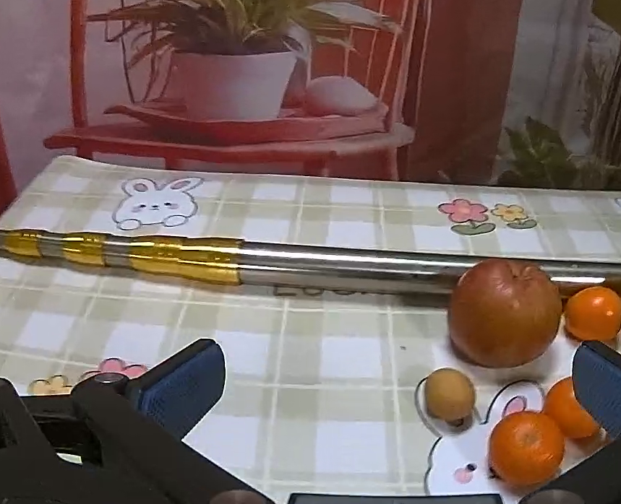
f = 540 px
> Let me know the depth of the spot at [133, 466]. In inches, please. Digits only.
2.9
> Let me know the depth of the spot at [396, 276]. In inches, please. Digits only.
12.6
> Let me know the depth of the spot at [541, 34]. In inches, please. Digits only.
20.7
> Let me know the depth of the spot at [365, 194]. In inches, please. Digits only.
17.0
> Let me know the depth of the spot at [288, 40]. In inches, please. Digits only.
21.1
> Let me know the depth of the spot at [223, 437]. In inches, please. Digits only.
9.9
